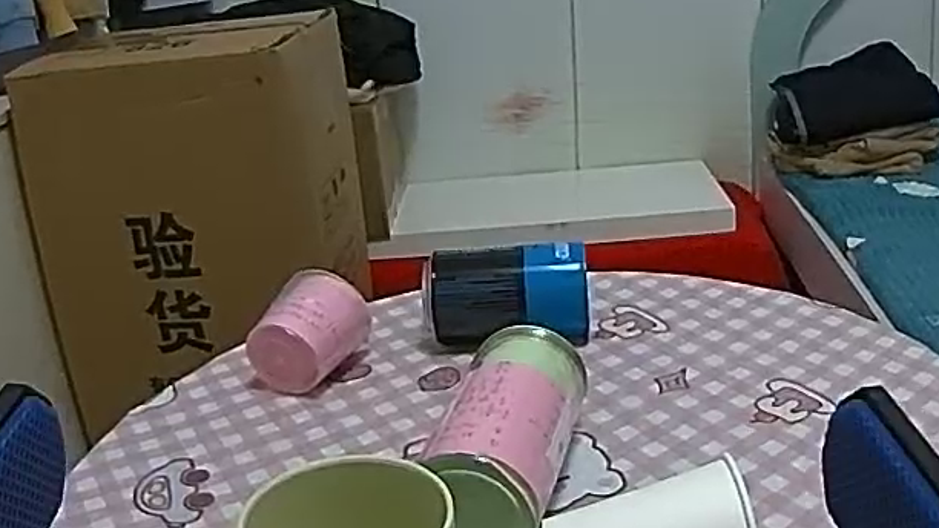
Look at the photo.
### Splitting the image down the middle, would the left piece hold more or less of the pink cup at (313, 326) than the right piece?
More.

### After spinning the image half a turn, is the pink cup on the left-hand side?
No.

